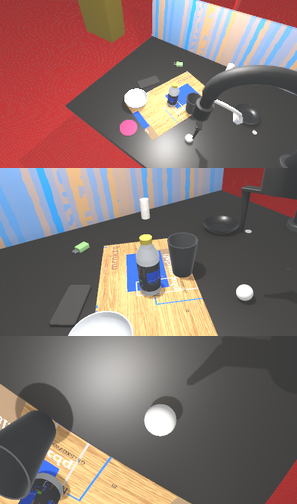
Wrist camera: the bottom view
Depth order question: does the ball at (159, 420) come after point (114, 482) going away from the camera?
no
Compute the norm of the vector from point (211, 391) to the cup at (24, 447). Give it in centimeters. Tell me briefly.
approx 23.5 cm
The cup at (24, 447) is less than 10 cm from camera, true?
no
